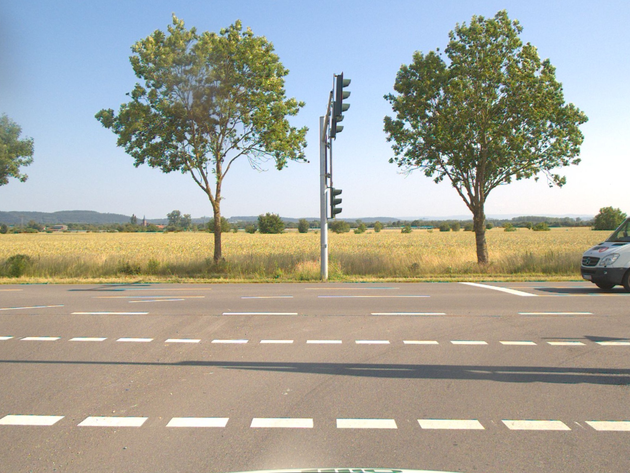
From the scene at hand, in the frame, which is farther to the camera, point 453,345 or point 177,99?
point 177,99

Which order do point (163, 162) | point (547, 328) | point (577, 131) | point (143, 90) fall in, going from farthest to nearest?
point (163, 162) > point (577, 131) > point (143, 90) > point (547, 328)

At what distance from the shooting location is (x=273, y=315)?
12525 mm

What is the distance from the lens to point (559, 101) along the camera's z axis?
3207cm

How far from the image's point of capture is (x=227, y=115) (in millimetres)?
30743

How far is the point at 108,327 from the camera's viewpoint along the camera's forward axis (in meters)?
10.5

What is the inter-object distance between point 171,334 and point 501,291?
11.4 metres

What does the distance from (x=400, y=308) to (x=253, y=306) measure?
10.6ft

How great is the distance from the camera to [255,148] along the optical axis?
3406 centimetres

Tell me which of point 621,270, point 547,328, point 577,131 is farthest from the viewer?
point 577,131

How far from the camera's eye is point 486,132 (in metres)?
32.0

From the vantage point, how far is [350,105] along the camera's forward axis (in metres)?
19.0

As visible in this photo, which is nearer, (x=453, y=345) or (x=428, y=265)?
(x=453, y=345)

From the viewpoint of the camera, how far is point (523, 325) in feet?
35.8

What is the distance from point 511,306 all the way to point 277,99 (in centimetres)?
1966

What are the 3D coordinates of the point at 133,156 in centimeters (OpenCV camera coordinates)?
(-991, -415, 3475)

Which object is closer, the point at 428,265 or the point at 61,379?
the point at 61,379

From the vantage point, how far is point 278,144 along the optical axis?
33672 mm

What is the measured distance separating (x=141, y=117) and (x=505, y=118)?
1837 cm

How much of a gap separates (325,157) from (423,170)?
48.0ft

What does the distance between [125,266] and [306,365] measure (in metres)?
27.1

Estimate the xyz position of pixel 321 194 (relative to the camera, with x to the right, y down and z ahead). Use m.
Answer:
(0.25, -1.56, 25.03)

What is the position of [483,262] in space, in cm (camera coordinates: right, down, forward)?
(897, 131, 3373)
